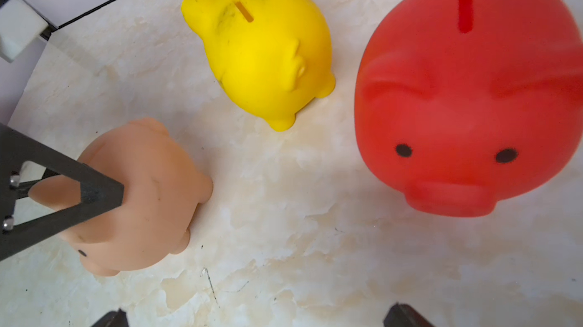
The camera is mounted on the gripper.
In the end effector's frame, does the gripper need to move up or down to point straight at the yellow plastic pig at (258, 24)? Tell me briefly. Move the gripper up.
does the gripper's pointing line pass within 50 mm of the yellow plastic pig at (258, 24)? No
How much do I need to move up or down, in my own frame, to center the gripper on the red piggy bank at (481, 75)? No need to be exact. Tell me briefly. Nudge it 68 mm up.
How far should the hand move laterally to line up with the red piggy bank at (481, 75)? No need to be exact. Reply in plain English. 89 mm right to line up with the red piggy bank at (481, 75).
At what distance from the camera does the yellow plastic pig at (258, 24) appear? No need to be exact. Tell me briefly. 198 mm or so.
